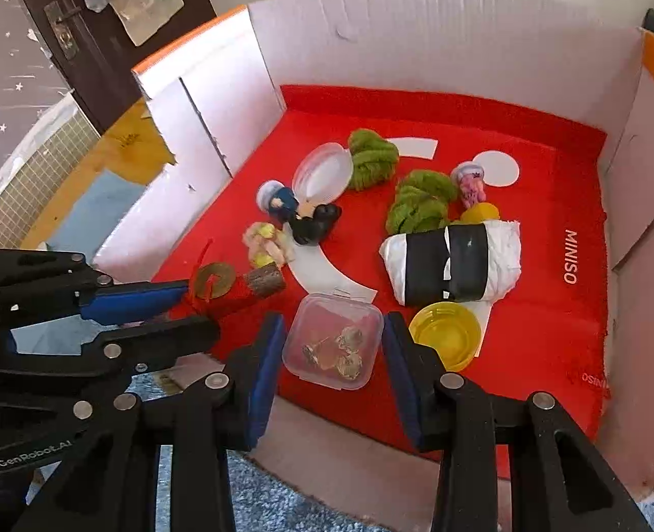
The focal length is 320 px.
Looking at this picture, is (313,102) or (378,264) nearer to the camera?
(378,264)

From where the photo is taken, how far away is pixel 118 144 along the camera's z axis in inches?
14.44

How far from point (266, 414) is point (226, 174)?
0.196m

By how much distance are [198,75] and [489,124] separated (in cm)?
20.3

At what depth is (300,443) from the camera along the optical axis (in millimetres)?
97

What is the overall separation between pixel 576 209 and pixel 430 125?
119 millimetres

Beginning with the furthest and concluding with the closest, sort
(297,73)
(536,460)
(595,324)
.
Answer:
1. (297,73)
2. (595,324)
3. (536,460)

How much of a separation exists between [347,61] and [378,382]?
208 millimetres

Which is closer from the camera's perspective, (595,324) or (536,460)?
(536,460)

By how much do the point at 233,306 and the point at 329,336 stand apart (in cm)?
4.6

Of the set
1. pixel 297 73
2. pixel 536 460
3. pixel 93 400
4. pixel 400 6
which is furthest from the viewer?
pixel 297 73

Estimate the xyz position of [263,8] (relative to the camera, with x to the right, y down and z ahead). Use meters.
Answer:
(-0.049, -0.190, 0.174)

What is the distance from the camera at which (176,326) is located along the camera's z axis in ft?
0.378

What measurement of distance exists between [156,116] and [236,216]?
8.6cm

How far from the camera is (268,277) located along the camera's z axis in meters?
0.138

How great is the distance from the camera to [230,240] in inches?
7.50

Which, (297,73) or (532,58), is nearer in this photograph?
(532,58)

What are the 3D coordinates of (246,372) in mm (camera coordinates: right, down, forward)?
(-23, 31, 85)

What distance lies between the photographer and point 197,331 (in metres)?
0.122

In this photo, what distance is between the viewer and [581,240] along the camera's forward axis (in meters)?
0.132

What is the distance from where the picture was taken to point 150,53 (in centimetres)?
95.2

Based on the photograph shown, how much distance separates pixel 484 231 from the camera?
0.123 m

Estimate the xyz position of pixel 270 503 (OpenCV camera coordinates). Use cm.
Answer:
(-2.6, 11.0, 11.3)
